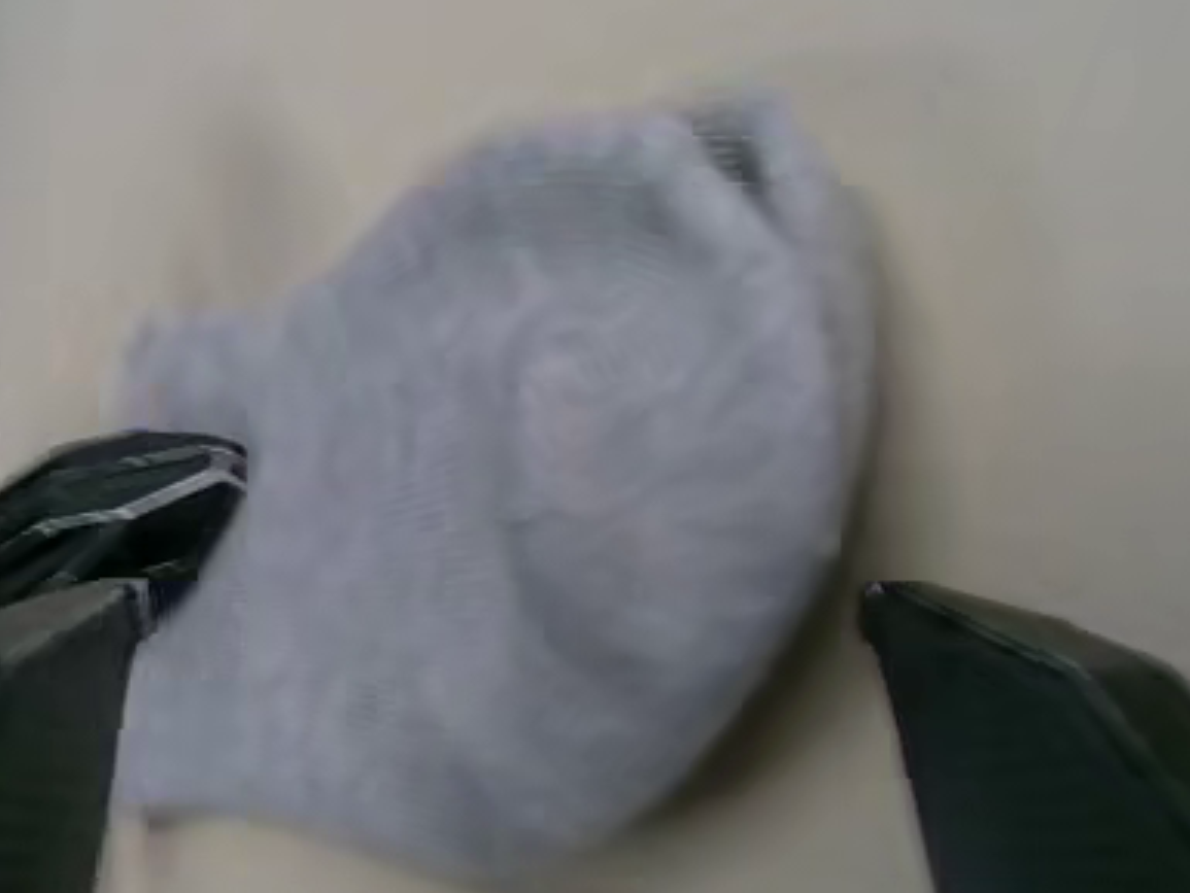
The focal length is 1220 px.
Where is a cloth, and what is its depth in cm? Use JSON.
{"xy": [551, 431], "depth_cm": 13.1}
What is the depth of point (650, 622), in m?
0.113
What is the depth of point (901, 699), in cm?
9.1
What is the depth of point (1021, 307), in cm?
9.9
